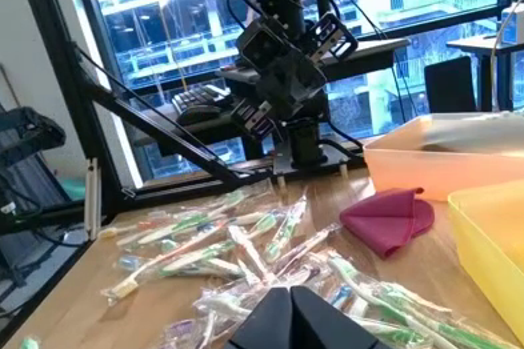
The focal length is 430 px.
the magenta cloth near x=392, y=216 lateral side relative to the gripper ... right
fingers to the magenta cloth forward along the approach axis (mm) ... 389
